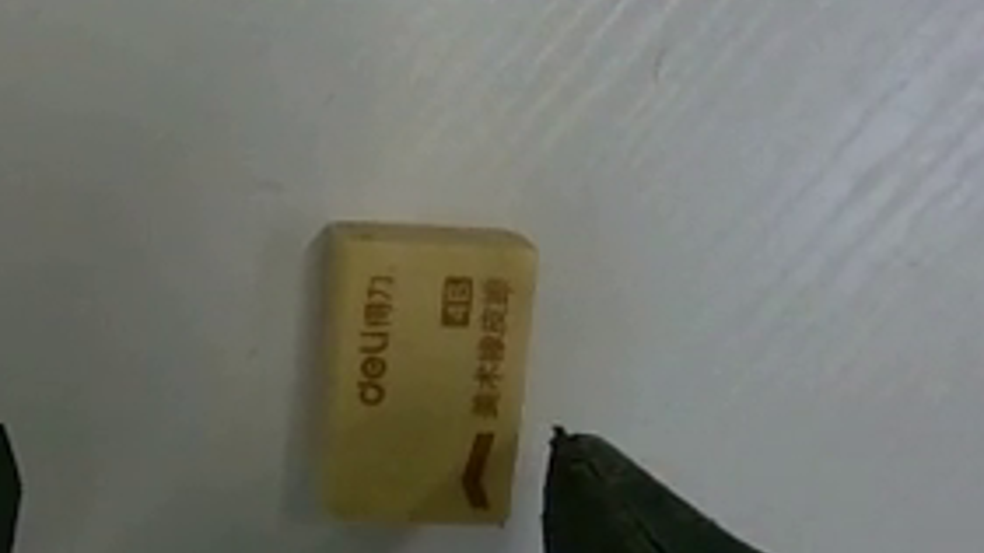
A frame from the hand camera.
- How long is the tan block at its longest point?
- 0.034 m
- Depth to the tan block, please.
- 0.151 m
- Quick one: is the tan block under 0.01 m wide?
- no
